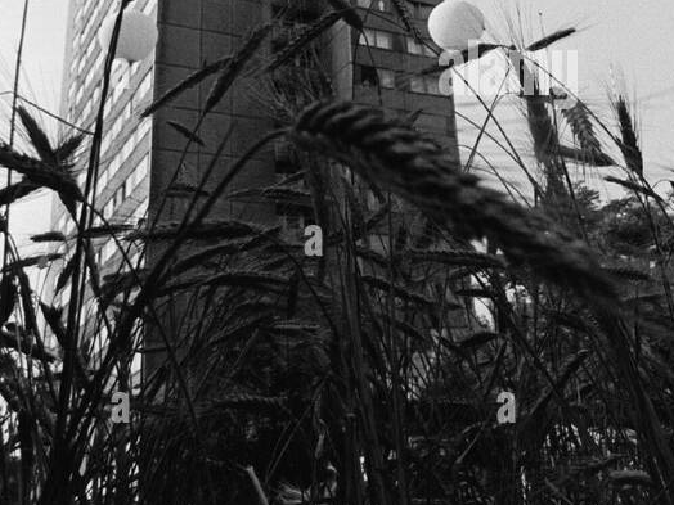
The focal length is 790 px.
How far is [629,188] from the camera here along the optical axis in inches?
71.1

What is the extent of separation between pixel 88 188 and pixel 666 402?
1275 millimetres

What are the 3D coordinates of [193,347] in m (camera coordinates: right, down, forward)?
(-0.28, 0.19, 1.82)

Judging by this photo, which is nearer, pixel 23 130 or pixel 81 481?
pixel 81 481

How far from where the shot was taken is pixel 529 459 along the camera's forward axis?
188 cm

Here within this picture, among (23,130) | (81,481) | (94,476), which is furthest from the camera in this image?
(23,130)

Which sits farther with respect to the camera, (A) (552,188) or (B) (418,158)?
(A) (552,188)

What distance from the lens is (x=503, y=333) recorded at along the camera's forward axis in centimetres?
187

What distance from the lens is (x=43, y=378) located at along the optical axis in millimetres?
1635

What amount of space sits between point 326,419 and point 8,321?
0.67 m

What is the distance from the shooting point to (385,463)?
4.86ft

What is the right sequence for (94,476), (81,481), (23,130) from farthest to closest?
(23,130) > (94,476) > (81,481)

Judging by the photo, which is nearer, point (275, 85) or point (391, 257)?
point (391, 257)

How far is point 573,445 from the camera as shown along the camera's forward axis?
1.99m

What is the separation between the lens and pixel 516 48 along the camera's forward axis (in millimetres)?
2023

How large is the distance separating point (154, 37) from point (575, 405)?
1890mm

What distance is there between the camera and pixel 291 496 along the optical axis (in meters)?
2.34

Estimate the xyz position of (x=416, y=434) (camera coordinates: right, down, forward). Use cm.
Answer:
(22, 47, 216)

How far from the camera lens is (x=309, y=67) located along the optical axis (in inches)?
80.4

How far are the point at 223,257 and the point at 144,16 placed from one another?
4.49 ft

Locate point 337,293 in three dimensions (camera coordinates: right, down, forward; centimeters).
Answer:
(1, 8, 174)

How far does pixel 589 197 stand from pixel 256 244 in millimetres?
820

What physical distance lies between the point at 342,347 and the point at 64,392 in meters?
0.61
